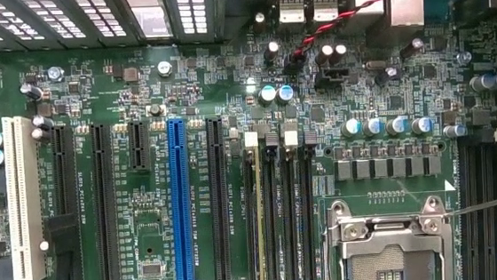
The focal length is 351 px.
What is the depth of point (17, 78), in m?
0.188
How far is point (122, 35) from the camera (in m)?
0.178
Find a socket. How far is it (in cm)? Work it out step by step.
Location: (390, 273)
Opposite edges: (344, 277), (454, 272)
Apparent span = √((454 - 344)² + (277 - 272)²) = 110 px
Physical span ≈ 6.6 cm
Depth = focal length · physical span / apparent span = 351 · 6.6 / 110 = 21.1 cm
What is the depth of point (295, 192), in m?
0.196
